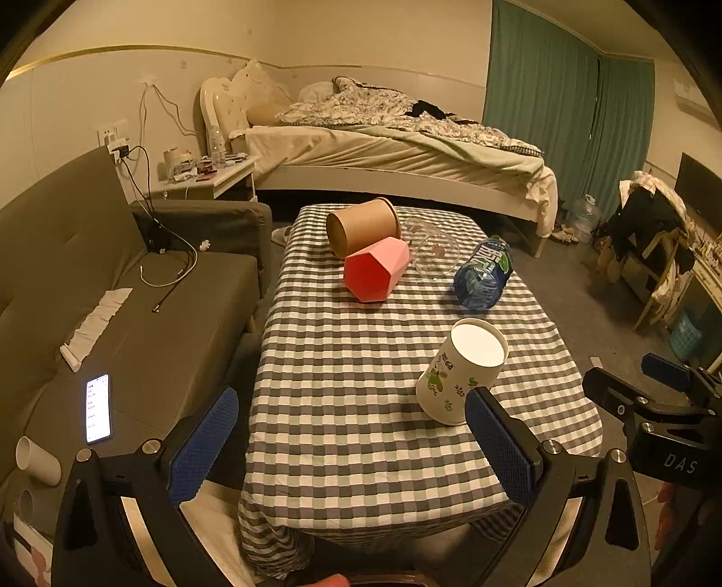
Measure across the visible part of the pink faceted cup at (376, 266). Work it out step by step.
Physical size: about 6.0 cm
Opposite edges: (367, 246), (390, 293)
Size in pixels = sqrt((390 - 367)^2 + (293 - 246)^2) = 52 px
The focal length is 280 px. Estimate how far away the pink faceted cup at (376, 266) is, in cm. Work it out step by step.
Distance from the camera = focal length * physical size / size in pixels = 280 * 6.0 / 52 = 32.3 cm
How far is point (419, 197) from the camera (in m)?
1.40
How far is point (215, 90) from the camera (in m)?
1.03
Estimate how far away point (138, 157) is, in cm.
76.9
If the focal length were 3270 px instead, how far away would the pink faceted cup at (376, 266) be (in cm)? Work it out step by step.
Distance from the camera = focal length * physical size / size in pixels = 3270 * 6.0 / 52 = 377.3 cm
